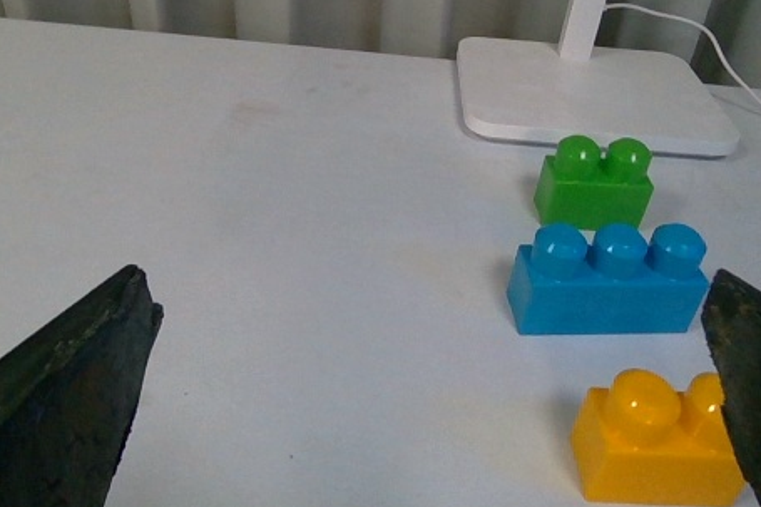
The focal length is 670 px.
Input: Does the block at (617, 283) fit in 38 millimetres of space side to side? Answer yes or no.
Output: No.
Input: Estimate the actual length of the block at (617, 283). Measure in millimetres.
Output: Around 96 millimetres.
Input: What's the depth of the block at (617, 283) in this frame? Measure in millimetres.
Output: Around 331 millimetres.
